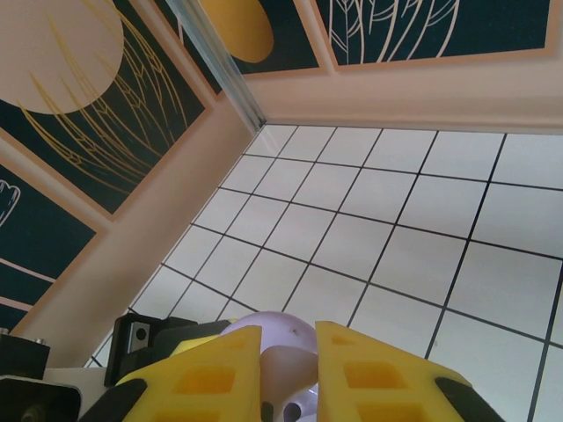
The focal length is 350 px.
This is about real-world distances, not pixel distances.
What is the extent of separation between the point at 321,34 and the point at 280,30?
0.284ft

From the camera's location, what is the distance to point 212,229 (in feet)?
2.251

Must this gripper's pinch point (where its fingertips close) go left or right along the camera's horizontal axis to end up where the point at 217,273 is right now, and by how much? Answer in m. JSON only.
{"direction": "left", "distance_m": 0.113}

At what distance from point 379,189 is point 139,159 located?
46.4 centimetres

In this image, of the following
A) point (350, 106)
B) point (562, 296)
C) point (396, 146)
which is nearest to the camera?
point (562, 296)

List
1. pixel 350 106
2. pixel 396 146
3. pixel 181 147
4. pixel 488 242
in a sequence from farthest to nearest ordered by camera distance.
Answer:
pixel 181 147 → pixel 350 106 → pixel 396 146 → pixel 488 242

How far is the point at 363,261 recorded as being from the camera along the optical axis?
19.58 inches

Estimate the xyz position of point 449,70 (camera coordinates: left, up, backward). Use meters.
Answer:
(-0.260, 0.222, -0.532)

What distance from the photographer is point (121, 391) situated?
0.198ft

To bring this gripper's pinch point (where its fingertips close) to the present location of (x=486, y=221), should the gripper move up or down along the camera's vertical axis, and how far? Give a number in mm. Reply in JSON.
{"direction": "up", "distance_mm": 25}

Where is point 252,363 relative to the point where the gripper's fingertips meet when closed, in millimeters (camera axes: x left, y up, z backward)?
(8, 5, 24)

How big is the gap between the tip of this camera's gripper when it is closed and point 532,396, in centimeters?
36.5

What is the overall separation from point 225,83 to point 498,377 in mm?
734

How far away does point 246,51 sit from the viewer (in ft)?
2.386

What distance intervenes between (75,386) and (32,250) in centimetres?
53.3

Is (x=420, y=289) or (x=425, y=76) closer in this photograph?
(x=420, y=289)

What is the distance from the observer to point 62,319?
62.9cm

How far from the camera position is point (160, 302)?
2.049 feet

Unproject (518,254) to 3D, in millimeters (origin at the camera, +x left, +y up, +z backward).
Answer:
(-284, -48, -412)

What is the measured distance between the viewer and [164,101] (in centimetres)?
70.6

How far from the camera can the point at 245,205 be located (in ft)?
2.253

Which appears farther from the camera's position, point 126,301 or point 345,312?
point 126,301

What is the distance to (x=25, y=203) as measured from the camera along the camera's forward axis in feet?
1.830

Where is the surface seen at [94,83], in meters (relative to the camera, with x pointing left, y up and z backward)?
(0.327, 0.230, -0.602)

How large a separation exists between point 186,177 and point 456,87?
0.554 m

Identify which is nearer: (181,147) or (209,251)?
(209,251)

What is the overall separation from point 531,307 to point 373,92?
1.426 ft
